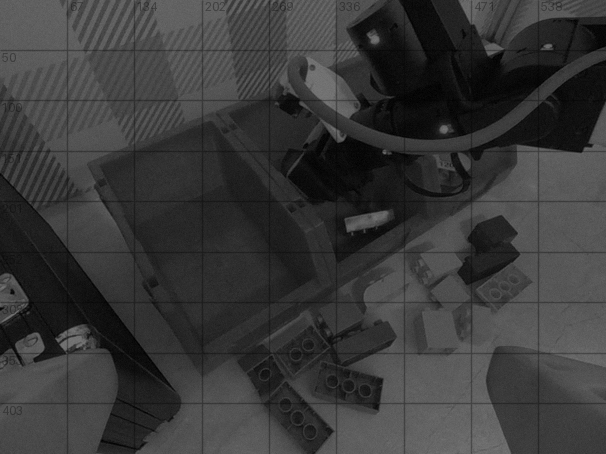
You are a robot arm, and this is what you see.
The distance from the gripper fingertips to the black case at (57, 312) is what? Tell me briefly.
Distance is 16.2 centimetres.
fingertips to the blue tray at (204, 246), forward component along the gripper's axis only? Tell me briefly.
Roughly 33.8 centimetres ahead of the tips.
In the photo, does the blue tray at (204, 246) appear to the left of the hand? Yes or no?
Yes.
